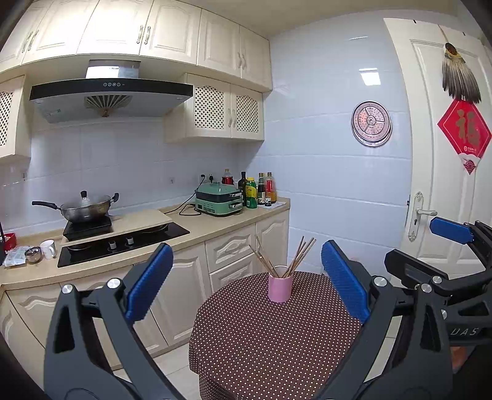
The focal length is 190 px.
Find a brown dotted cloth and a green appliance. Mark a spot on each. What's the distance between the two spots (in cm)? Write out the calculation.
Brown dotted cloth: pixel (253, 347), depth ≈ 37.8 cm
Green appliance: pixel (217, 199), depth ≈ 124.2 cm
Gap across the image ≈ 42.1 cm
Depth gap = 124.2 − 37.8 = 86.4 cm
Total distance = √(gap across the image² + depth gap²) = √(42.1² + 86.4²) = 96.1 cm
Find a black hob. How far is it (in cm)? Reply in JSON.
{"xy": [101, 247], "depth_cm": 70.7}
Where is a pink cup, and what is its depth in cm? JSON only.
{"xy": [279, 286], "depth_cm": 55.1}
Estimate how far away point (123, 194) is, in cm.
112.7
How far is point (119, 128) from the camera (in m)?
1.043
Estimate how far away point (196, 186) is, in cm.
156.2
